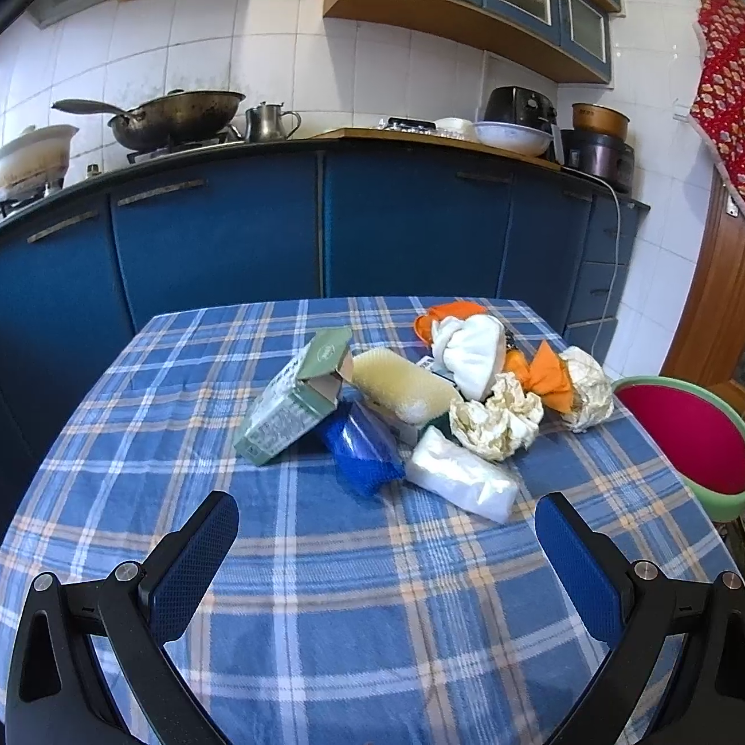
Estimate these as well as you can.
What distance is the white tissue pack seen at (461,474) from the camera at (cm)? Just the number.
20.2
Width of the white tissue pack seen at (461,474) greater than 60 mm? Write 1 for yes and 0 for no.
0
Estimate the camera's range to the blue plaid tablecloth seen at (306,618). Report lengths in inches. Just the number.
5.8
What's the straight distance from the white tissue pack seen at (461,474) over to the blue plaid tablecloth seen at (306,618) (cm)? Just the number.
12.0
